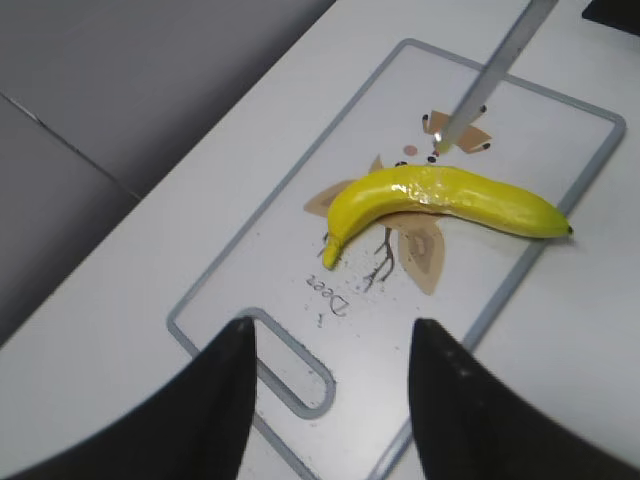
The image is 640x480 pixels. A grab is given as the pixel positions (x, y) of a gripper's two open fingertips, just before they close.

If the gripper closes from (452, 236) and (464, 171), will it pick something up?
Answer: Yes

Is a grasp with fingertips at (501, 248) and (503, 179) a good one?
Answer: No

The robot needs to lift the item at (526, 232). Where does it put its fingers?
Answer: [[418, 163], [429, 241]]

